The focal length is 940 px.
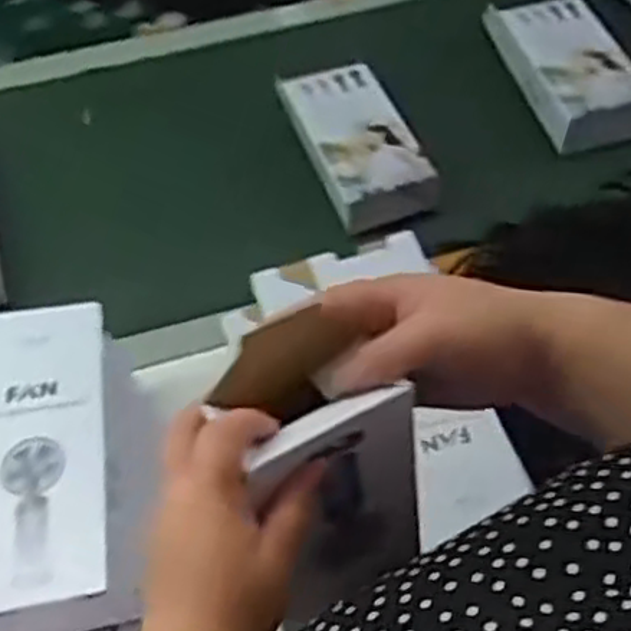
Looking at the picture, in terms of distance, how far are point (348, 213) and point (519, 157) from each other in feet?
0.636

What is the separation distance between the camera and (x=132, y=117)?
119.9cm

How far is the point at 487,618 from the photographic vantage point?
0.325 m

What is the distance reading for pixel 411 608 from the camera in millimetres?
343

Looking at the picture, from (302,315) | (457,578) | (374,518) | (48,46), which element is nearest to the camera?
(457,578)

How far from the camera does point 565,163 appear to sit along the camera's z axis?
3.243ft

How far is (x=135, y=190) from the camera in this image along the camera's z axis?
1301 millimetres

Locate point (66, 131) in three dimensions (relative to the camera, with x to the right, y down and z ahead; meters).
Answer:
(-0.313, -0.230, 1.182)

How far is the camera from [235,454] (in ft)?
1.466

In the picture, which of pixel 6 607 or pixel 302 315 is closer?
pixel 302 315

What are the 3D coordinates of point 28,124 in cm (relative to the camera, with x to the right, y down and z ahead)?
(-35.4, -23.4, 115.5)

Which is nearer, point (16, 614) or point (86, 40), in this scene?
point (16, 614)

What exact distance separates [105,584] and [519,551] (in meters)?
0.308

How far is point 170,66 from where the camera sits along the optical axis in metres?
1.142

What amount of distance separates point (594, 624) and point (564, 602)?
15 millimetres

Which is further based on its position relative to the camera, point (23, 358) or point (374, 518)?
point (23, 358)

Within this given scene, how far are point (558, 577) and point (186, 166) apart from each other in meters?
1.030

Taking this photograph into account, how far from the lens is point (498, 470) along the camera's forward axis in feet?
2.294

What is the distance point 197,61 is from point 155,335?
0.438m

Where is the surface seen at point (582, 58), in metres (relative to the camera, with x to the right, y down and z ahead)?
(0.276, -0.265, 1.023)

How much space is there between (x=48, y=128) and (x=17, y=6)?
5.78 inches

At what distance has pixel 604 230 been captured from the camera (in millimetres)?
941

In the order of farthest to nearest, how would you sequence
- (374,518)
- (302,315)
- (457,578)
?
1. (374,518)
2. (302,315)
3. (457,578)
